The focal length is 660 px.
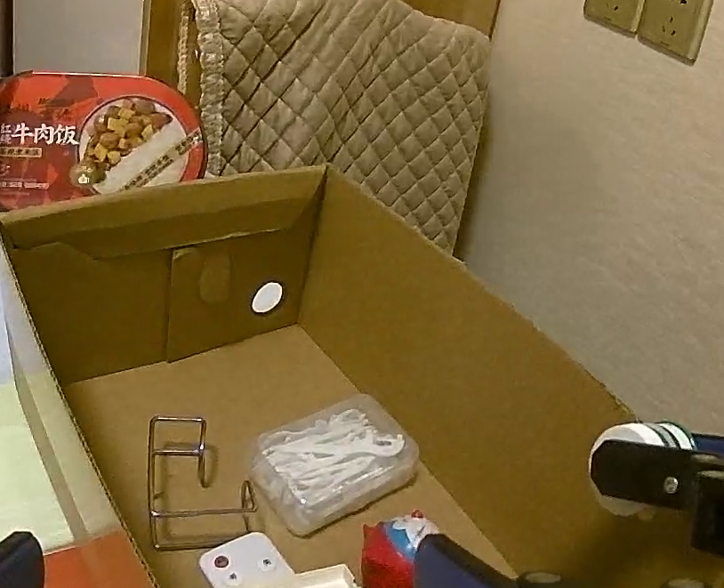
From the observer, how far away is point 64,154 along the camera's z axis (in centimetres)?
52.4

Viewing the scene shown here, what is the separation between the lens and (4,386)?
371mm

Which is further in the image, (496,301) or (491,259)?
(491,259)

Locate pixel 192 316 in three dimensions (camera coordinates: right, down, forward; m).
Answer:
(-0.107, 0.013, 0.414)

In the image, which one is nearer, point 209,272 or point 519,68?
point 209,272

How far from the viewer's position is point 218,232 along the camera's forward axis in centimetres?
39.0

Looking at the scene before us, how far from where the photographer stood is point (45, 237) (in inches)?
12.61

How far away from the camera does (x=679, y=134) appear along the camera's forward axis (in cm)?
71.2

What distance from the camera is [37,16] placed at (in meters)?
0.975

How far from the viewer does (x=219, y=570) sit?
29.7cm

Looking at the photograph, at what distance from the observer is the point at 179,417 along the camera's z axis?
0.385 metres

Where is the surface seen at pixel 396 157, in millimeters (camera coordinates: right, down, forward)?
(45, -168, 809)

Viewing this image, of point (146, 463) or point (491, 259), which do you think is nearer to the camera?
point (146, 463)

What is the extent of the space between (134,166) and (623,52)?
0.592 metres

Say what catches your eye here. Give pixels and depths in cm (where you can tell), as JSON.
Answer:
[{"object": "wire rack", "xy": [182, 479]}, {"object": "open cardboard box", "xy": [471, 315], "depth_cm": 34.8}, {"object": "red meal tub", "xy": [89, 141], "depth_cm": 52.4}]

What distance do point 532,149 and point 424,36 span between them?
0.764ft

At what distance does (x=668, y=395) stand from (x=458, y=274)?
0.562m

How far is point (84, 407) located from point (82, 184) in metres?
0.245
